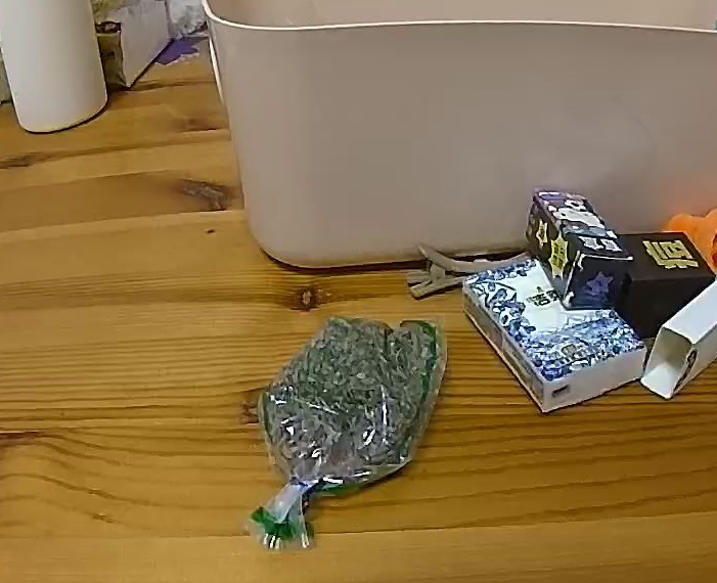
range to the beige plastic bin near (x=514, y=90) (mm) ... 281
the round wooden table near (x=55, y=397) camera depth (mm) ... 290
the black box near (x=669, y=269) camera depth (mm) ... 291
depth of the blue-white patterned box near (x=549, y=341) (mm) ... 273
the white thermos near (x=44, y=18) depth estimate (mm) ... 439
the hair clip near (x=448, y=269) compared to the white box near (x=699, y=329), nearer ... white box
